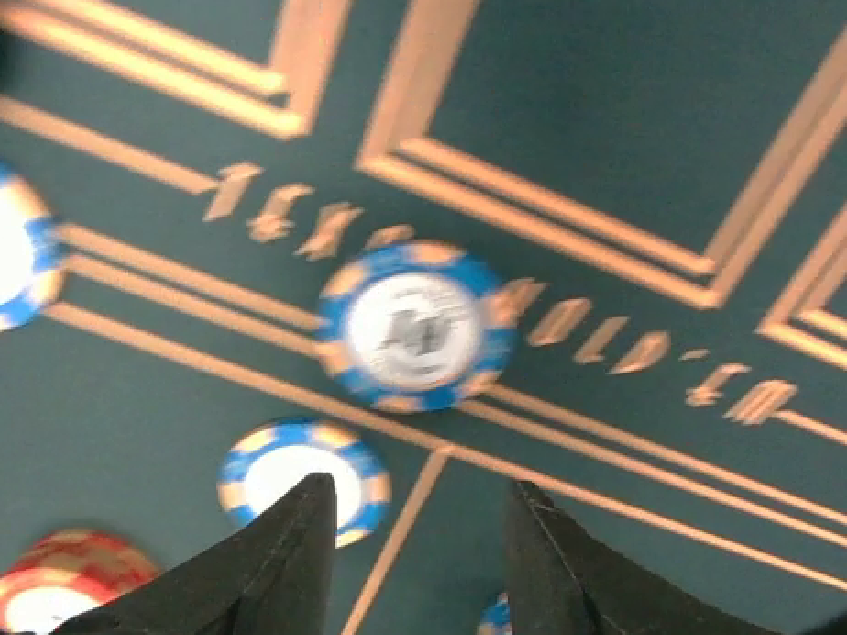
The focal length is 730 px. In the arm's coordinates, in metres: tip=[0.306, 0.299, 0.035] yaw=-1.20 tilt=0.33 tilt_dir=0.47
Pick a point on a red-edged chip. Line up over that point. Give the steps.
Red-edged chip: at (76, 571)
Going straight down, the gripper lands at: (423, 422)
Error right in the image ≈ -0.088 m
Error up in the image ≈ -0.040 m
Image right, in the arm's axes = (cos(yaw), sin(yaw)) = (cos(-1.20), sin(-1.20)) = (0.362, -0.932)
Image up, in the arm's axes = (-sin(yaw), cos(yaw)) = (0.932, 0.362)
Move = error right × image right + error up × image up = -0.088 × (0.362, -0.932) + (-0.040) × (0.932, 0.362) = (-0.069, 0.068) m
New position = tip + move = (0.306, 0.299) + (-0.069, 0.068) = (0.237, 0.367) m
Distance to move = √((-0.069)² + 0.068²) = 0.097 m
Already lined up (within 0.02 m)? 0.097 ≥ 0.02, so no
